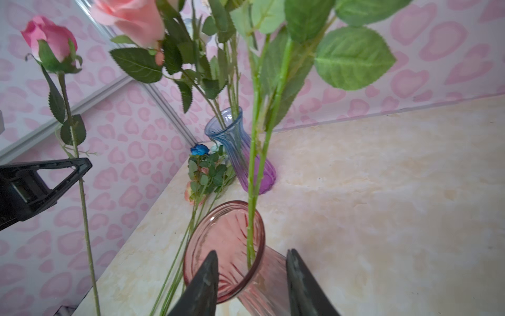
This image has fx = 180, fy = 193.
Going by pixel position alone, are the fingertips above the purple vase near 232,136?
No
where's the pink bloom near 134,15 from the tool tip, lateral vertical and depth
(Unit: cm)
10.0 cm left, 12.3 cm up, 13.0 cm forward
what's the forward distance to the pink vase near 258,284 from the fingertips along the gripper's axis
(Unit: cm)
5.7 cm
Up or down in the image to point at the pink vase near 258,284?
Down
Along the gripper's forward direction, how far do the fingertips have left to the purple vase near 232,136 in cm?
30.9 cm
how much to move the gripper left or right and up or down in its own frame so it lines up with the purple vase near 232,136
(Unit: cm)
3.7 cm left, 4.7 cm down
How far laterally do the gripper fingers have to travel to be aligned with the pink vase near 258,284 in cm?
1.0 cm right
